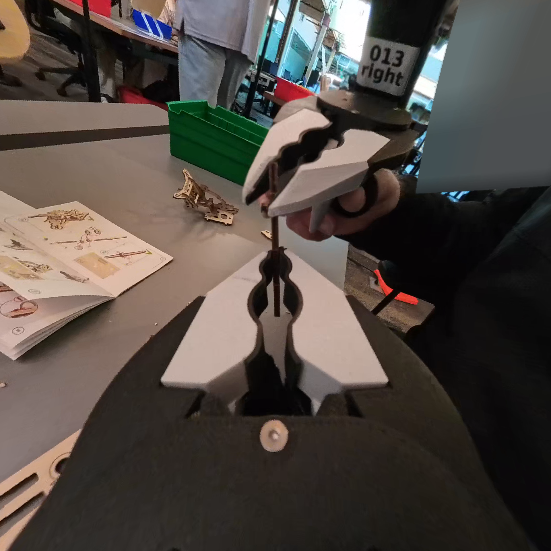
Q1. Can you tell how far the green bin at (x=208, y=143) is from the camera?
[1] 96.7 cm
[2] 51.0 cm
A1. 2

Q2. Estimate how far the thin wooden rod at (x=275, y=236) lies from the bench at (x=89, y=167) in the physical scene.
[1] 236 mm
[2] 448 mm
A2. 2

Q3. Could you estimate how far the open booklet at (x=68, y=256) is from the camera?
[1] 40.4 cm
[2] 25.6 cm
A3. 2

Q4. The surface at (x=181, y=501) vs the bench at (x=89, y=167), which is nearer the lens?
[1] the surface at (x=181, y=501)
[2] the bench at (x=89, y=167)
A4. 1

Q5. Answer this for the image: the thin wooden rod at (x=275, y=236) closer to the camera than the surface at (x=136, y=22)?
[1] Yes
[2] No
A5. 1

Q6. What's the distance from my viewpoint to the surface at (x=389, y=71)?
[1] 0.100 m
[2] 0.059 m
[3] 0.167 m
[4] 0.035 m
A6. 3

